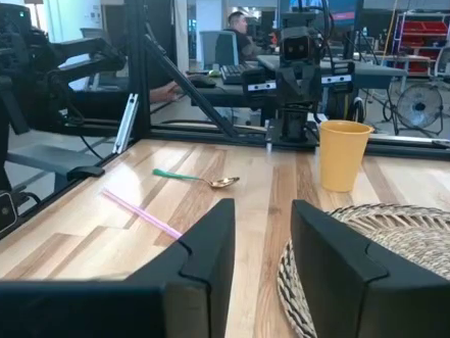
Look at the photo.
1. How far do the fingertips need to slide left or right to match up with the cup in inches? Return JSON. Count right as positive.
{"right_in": 6.3}
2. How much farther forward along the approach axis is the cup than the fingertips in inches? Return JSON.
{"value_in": 15.5}
